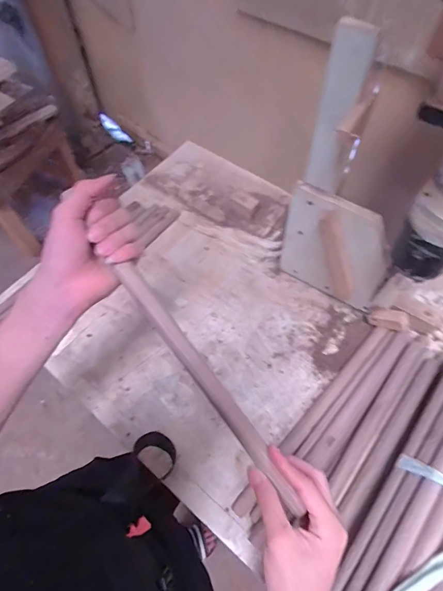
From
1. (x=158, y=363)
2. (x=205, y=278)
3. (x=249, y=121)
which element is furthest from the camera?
(x=249, y=121)

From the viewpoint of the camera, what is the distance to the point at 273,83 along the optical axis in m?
1.76

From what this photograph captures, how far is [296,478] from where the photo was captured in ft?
1.12

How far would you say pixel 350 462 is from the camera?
0.50 metres

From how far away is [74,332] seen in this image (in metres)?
0.65

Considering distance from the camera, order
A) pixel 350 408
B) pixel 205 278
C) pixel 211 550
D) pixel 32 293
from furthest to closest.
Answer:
pixel 211 550 > pixel 205 278 > pixel 350 408 > pixel 32 293

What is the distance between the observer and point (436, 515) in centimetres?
40.7

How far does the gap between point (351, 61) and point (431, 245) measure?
0.666 ft

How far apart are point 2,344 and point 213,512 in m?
0.37

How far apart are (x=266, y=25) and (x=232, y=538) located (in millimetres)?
1774

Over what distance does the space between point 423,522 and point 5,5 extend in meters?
2.90

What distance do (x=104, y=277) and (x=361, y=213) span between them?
34.0 cm

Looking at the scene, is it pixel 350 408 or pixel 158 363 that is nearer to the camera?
pixel 350 408

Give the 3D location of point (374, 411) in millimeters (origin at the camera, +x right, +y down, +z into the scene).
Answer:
(227, 173, 535)

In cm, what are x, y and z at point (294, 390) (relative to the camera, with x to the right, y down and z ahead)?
(11.8, 15.4, 58.4)

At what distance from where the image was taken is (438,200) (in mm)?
383

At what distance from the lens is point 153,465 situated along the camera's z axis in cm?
52.9

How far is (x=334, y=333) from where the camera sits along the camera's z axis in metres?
0.63

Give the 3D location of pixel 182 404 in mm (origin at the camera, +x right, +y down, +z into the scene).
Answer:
(-64, 177, 583)

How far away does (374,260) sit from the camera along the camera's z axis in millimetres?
528

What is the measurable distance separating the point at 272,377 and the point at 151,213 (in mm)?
413

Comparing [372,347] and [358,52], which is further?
[372,347]

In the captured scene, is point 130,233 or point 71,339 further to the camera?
point 71,339
